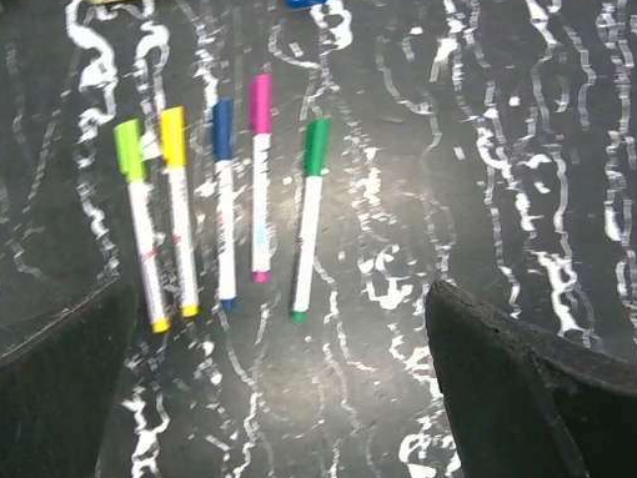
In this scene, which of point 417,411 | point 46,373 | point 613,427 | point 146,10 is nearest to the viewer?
point 613,427

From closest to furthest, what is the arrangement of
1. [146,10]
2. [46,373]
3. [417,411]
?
1. [46,373]
2. [146,10]
3. [417,411]

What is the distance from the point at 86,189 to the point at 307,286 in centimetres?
16.4

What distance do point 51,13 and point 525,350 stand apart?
1.176 ft

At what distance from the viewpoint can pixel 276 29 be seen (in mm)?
342

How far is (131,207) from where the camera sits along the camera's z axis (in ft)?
1.06

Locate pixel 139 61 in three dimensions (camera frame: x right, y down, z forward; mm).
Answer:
(-123, -122, 326)

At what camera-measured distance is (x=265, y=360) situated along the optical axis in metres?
0.34

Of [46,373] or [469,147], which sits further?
[469,147]

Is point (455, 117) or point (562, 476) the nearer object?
point (562, 476)

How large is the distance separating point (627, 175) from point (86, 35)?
0.41m

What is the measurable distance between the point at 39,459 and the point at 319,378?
26.9 centimetres

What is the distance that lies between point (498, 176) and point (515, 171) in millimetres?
13

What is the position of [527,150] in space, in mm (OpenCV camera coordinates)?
(156, -66, 375)

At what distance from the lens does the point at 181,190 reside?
1.063 feet

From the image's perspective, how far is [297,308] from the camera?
33.6 cm

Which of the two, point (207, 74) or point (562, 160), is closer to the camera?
point (207, 74)

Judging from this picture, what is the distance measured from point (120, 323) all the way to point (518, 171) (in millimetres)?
323

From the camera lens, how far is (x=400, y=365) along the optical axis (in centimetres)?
35.8

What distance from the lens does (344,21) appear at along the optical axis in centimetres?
35.1

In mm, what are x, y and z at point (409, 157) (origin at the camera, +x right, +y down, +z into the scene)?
(65, -59, 359)

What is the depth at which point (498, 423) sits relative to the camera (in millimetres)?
101

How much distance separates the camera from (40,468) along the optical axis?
90 mm
